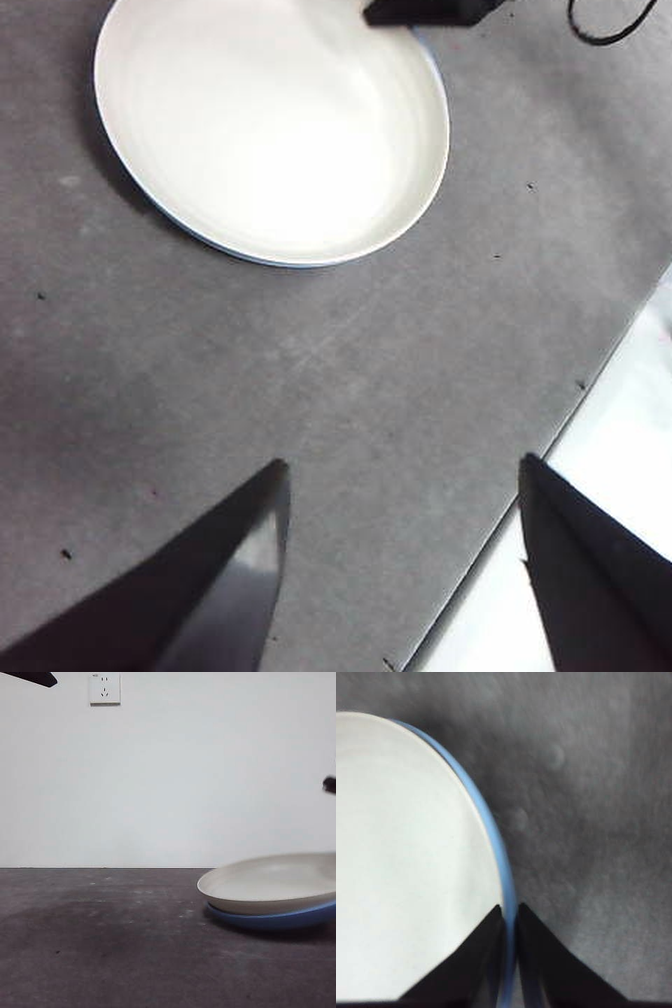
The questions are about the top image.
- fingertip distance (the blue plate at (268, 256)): 10.6 inches
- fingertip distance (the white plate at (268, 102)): 14.4 inches
